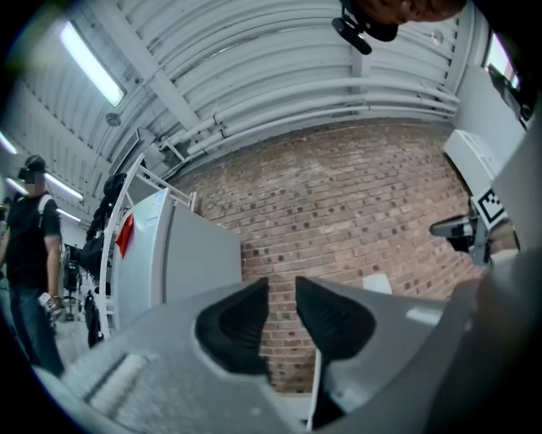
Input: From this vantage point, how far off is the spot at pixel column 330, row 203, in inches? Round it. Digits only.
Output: 32
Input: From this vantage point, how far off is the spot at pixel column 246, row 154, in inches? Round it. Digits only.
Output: 48
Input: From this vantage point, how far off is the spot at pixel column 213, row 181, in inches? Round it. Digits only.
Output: 47
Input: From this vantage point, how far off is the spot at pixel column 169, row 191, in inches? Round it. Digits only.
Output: 14
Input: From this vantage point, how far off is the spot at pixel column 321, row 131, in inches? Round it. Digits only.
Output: 43
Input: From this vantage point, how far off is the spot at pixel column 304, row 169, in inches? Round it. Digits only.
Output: 38
